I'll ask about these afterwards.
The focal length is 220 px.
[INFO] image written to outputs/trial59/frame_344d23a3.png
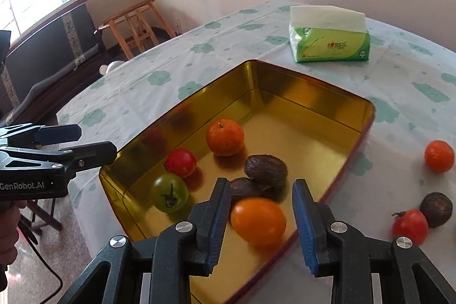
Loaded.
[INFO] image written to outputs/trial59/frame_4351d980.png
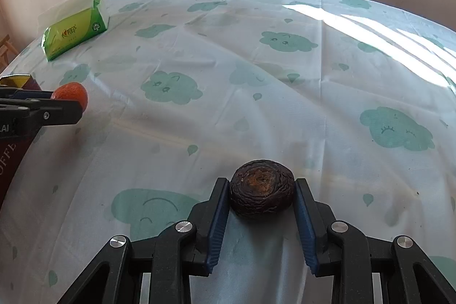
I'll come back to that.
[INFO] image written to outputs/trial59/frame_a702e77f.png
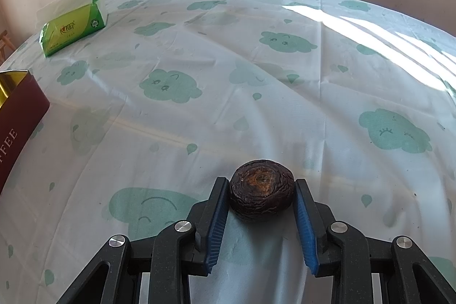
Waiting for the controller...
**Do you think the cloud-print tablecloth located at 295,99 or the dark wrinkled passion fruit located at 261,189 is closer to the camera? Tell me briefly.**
The dark wrinkled passion fruit is closer to the camera.

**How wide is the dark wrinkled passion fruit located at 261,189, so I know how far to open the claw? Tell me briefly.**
Best guess: 0.033 m.

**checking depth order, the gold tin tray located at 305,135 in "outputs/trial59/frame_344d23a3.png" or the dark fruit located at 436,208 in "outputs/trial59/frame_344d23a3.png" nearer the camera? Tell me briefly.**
The dark fruit sits closer.

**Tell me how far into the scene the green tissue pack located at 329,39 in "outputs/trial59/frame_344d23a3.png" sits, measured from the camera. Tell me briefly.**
0.330 m.

